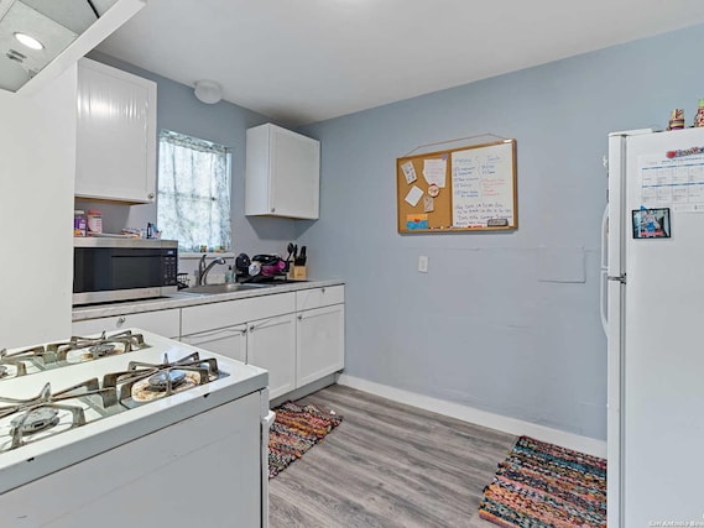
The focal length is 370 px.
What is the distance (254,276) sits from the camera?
3.05 meters

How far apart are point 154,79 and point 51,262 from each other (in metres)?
1.66

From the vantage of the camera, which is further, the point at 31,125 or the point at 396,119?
the point at 396,119

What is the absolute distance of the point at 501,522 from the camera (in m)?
1.61

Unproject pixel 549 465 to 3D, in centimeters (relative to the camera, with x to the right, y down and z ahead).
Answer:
(109, 111, 202)

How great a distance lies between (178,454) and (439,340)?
225 cm

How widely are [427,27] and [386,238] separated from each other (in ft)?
4.82

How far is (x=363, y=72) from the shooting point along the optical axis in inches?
97.1

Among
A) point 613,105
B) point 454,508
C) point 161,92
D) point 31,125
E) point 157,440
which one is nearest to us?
point 157,440

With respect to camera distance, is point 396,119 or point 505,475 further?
point 396,119

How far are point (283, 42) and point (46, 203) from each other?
1473mm

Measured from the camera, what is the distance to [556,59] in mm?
2250

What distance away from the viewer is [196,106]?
2777 millimetres

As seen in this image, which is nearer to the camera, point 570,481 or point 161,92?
point 570,481

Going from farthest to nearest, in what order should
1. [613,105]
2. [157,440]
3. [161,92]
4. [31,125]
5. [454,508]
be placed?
[161,92] > [613,105] > [454,508] > [31,125] > [157,440]

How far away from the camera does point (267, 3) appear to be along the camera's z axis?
1783mm

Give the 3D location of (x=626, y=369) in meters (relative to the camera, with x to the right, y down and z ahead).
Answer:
(1.03, 0.40, 1.38)

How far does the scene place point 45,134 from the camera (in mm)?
1391

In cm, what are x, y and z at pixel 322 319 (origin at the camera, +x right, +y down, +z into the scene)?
(-24, 45, 304)

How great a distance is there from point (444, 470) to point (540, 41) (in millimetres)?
2436

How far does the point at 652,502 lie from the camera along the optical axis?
4.30 feet

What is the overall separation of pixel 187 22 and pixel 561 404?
303 cm

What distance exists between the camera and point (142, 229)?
2.49m
